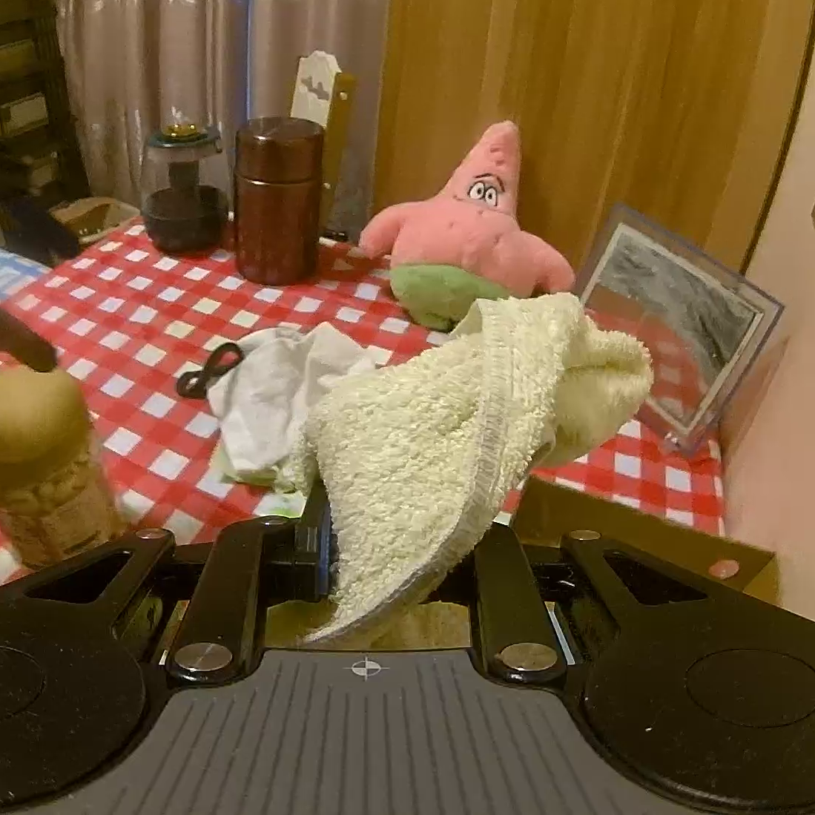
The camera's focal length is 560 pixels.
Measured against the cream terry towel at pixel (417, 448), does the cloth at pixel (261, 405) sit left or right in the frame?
left
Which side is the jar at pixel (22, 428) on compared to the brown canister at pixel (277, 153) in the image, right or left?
left
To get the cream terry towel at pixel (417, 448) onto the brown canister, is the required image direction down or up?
up
